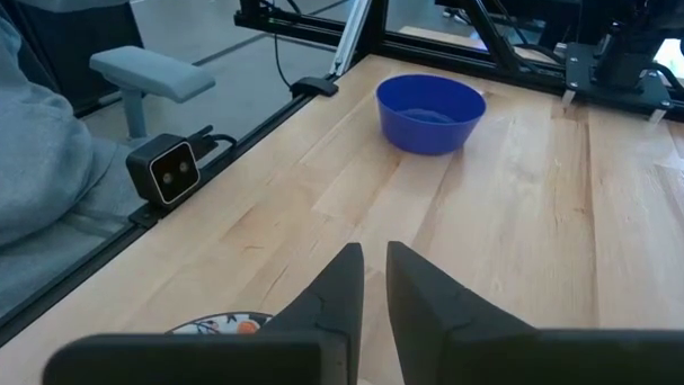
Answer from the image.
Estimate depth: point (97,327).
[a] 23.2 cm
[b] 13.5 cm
a

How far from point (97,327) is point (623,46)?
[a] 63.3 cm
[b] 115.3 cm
a

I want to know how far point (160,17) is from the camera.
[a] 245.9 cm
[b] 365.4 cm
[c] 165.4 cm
a

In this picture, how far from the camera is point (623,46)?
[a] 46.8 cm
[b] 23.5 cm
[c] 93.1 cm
a

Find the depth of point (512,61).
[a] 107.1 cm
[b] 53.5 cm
b

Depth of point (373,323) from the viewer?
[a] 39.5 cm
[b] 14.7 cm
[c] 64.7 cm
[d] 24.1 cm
d

